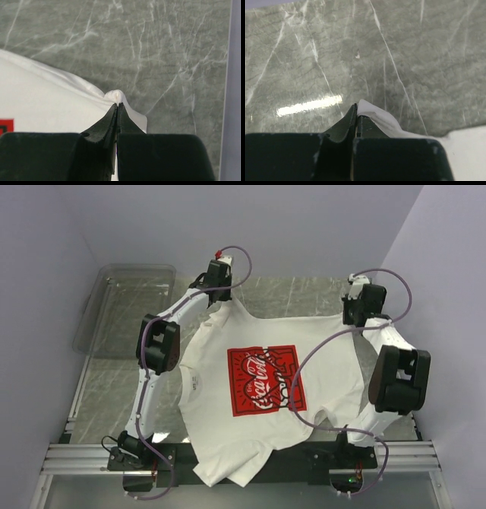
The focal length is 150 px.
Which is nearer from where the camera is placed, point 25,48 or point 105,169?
point 105,169

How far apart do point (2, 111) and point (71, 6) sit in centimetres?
20.9

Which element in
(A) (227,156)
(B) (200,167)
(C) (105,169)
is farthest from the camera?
(A) (227,156)

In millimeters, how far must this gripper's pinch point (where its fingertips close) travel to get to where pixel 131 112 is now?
103

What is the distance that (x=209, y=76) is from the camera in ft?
0.869

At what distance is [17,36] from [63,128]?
6.69 inches

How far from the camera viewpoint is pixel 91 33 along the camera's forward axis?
0.252 m

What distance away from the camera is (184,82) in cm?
26.1

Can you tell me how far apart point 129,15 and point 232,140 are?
11.27 inches

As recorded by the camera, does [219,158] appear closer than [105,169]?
No

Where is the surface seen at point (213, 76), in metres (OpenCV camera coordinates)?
(0.163, -0.023, 0.265)

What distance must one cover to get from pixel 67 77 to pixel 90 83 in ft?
0.124

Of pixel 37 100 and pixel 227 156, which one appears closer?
pixel 37 100

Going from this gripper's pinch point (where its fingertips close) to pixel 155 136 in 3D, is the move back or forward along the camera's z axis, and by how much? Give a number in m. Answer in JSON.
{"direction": "back", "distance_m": 0.116}

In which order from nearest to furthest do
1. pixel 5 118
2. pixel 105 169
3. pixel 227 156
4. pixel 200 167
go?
pixel 200 167 → pixel 105 169 → pixel 5 118 → pixel 227 156

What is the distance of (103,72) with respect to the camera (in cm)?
25.2

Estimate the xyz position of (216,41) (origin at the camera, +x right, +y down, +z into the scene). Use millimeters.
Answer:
(169, -88, 267)

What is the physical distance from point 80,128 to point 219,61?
10.72 inches

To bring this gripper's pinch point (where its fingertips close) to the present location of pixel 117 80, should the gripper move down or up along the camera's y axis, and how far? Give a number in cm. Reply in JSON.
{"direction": "up", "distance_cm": 3.4}

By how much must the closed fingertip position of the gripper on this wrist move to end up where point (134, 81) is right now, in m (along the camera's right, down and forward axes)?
(0.025, -0.032, 0.106)

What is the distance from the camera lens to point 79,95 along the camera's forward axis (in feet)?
0.803

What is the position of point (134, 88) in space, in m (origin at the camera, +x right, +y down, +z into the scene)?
(0.020, -0.003, 0.255)

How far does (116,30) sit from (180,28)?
11.5 centimetres

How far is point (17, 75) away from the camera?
0.241 metres

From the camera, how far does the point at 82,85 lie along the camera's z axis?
246 millimetres

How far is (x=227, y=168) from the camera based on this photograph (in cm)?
26.1

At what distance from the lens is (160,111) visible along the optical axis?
0.258m
